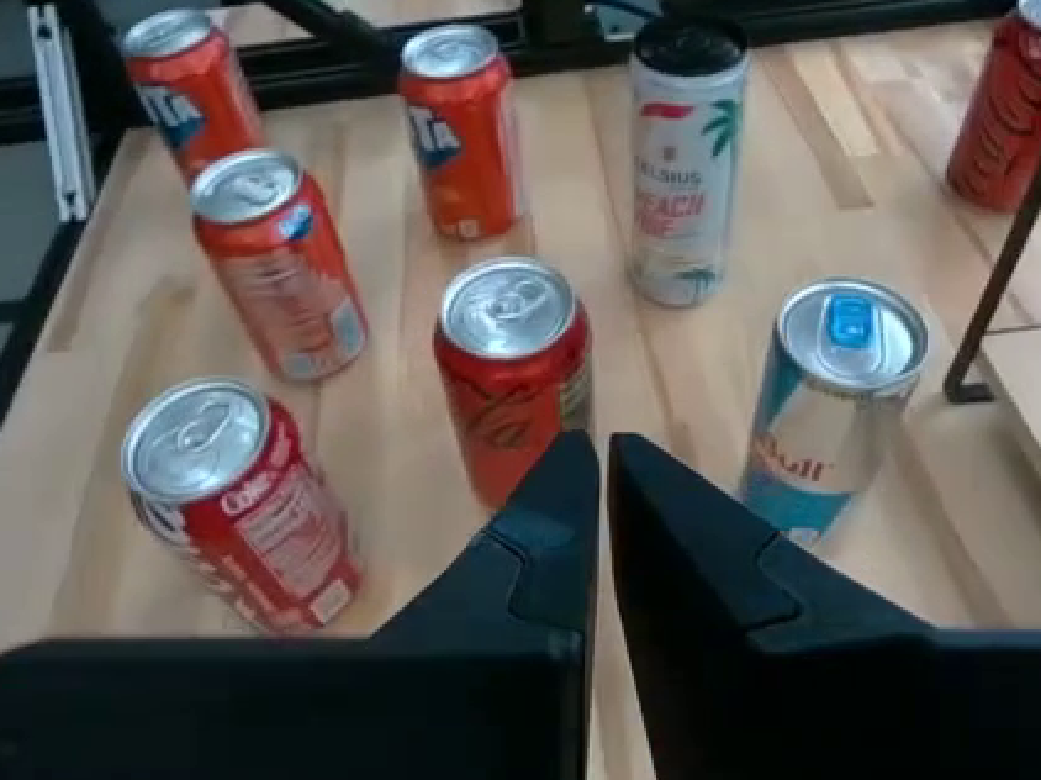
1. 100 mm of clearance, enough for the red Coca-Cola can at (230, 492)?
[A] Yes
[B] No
[A] Yes
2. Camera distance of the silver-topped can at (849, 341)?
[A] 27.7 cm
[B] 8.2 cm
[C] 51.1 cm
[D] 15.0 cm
[A] 27.7 cm
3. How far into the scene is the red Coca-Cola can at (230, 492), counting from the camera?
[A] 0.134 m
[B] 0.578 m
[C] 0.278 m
[C] 0.278 m
